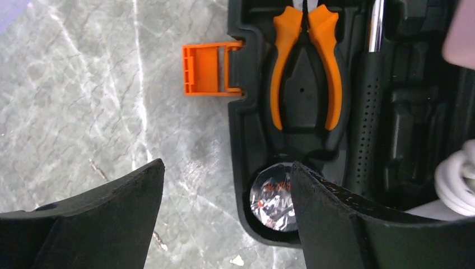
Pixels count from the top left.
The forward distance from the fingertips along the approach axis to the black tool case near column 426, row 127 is 2.4 centimeters.
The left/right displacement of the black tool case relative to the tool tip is 13.0 centimeters to the right.
